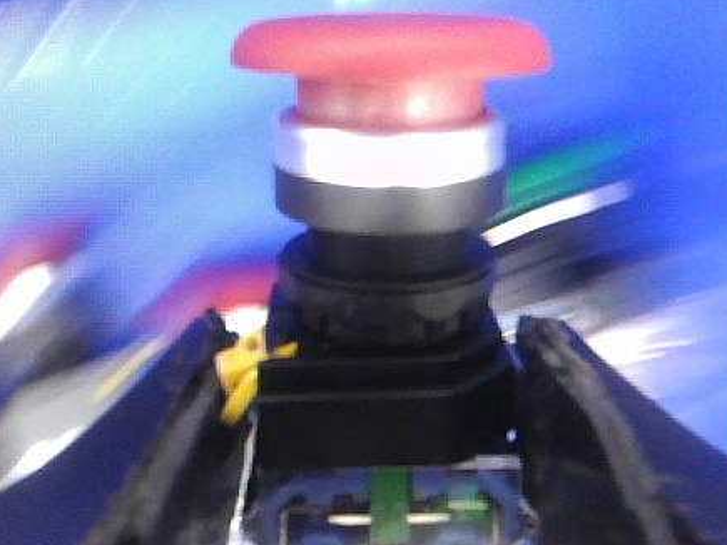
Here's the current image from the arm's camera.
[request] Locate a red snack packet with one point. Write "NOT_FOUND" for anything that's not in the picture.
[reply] NOT_FOUND
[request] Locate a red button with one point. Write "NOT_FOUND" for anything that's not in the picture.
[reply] x=391, y=50
